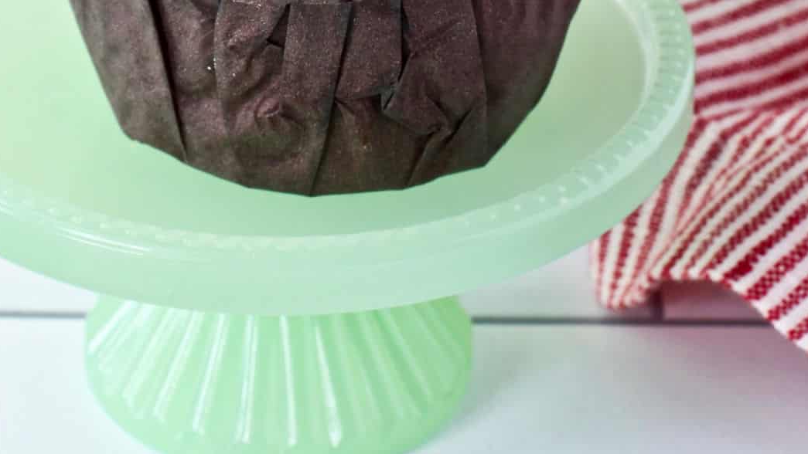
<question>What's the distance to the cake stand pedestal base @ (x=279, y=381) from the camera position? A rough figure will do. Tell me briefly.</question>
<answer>Close to 39 cm.</answer>
